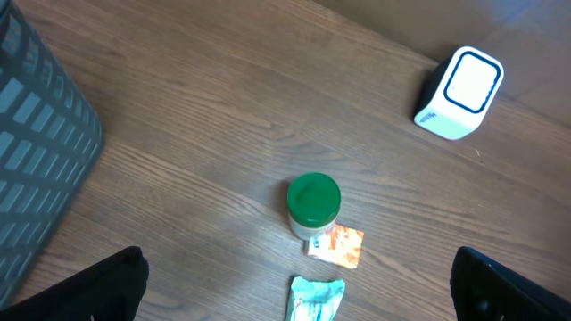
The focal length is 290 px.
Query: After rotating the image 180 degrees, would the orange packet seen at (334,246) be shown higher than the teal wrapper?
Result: No.
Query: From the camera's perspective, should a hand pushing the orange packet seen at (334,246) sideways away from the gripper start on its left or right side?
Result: Left.
